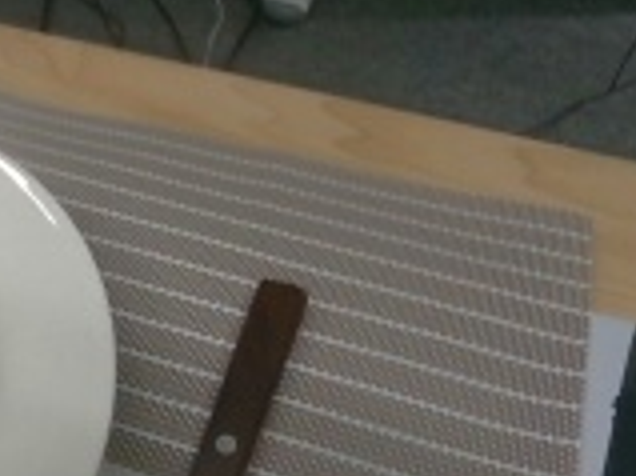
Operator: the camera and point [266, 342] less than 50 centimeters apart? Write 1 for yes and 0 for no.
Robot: 1
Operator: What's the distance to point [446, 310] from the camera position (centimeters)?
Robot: 29.3
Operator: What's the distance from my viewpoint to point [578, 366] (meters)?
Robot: 0.285
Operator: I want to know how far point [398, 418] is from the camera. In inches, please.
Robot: 10.4
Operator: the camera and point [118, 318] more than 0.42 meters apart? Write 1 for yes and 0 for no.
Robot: 0
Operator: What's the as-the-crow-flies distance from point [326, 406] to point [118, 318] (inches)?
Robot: 2.8
